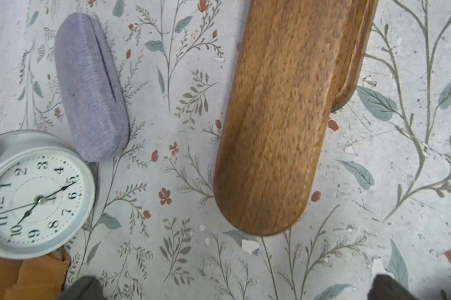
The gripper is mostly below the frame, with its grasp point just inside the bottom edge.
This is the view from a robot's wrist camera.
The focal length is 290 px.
- Please report the distance between the fingertips and the alarm clock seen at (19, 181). Round it.
- About 25 centimetres.
